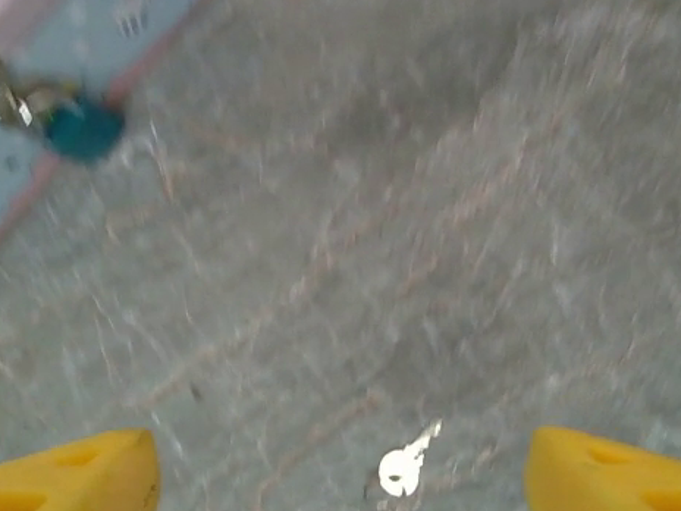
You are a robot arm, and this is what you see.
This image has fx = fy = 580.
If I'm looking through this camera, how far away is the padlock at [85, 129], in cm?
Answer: 22.0 centimetres
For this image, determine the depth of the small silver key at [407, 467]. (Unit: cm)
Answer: 20.7 centimetres
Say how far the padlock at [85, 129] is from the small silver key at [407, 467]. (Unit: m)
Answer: 0.175 metres
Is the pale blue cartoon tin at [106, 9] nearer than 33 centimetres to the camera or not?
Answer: yes
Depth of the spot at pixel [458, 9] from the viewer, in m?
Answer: 0.211 metres
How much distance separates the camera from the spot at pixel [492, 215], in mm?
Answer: 205 millimetres
